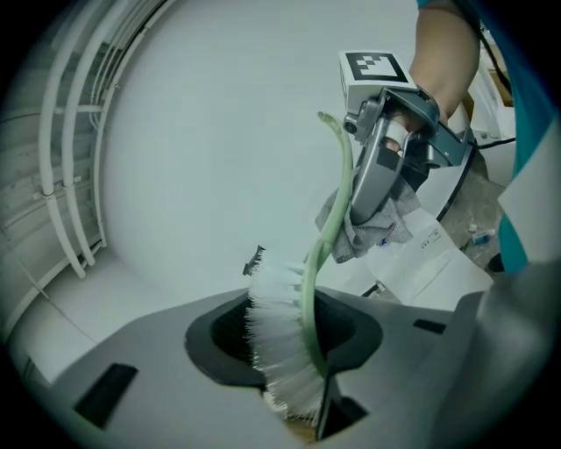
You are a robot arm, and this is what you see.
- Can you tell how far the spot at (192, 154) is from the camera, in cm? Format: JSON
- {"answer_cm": 54.0}
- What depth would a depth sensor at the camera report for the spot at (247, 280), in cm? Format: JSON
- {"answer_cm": 90.1}
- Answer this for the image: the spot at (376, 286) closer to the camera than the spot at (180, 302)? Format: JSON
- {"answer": true}
